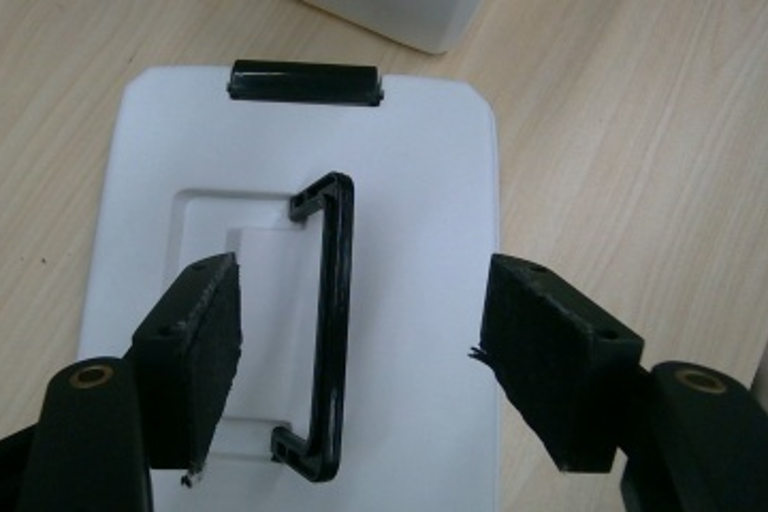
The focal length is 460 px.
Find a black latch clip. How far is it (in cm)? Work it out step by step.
Pixel: (304, 82)
Endpoints: (231, 79), (380, 86)
Apparent size = sqrt((380 - 231)**2 + (86 - 79)**2) = 149 px
True size ~ 6.7 cm
Depth = focal length * true size / apparent size = 460 * 6.7 / 149 = 20.7 cm
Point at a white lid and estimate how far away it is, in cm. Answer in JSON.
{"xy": [425, 161], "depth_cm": 20.2}
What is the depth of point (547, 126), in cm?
23.5
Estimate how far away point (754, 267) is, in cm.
22.0
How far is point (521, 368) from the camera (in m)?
0.09
